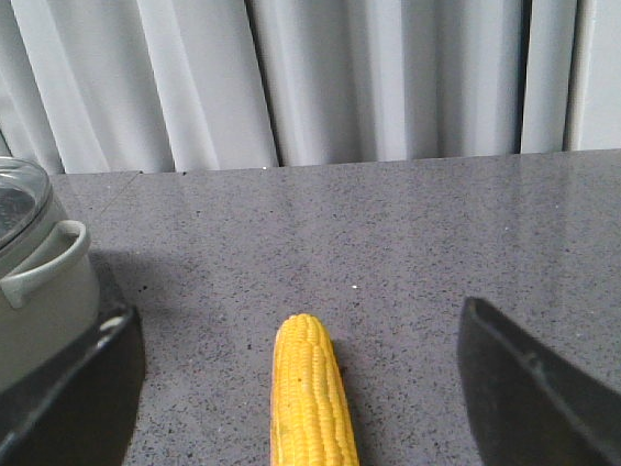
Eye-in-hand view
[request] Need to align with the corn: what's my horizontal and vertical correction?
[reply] right: 0.008 meters; down: 0.161 meters
